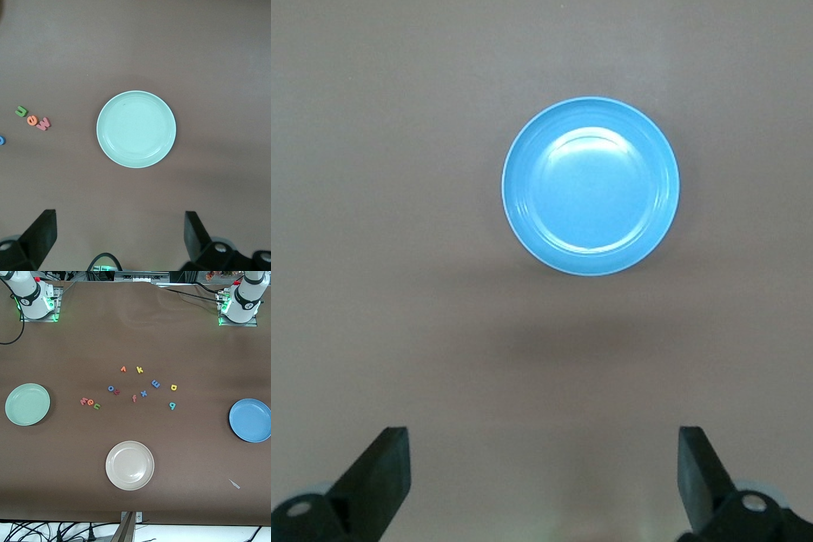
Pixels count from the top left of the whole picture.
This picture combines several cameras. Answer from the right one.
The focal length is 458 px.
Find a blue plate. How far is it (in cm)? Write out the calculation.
Position in the image: (589, 186)
Endpoints: (501, 186), (680, 186)
Span in pixels = 680 - 501 = 179 px
Physical span ~ 20.0 cm
Distance = focal length * physical span / span in pixels = 458 * 20.0 / 179 = 51.2 cm
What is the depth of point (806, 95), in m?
0.51
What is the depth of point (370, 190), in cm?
53.5
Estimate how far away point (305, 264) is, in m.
0.56
